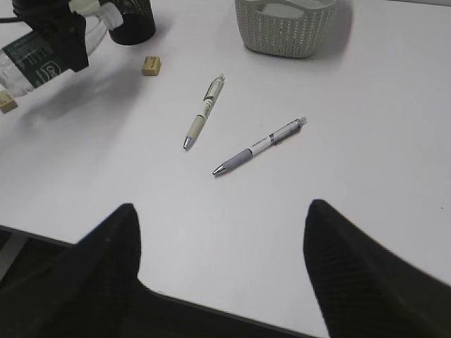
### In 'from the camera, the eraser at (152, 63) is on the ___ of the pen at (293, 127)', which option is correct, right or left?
Left

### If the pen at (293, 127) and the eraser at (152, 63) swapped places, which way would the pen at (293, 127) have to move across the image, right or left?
Left

